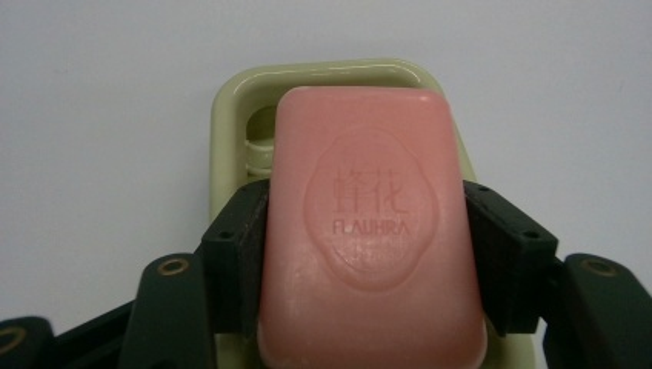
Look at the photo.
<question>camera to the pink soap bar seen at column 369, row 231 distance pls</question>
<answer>approx. 7.7cm</answer>
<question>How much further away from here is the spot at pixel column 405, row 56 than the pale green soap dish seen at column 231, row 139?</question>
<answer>approx. 6.0cm</answer>
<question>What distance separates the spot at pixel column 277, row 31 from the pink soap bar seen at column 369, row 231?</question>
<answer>approx. 13.9cm</answer>
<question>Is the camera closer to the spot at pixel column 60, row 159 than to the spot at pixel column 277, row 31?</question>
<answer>yes</answer>
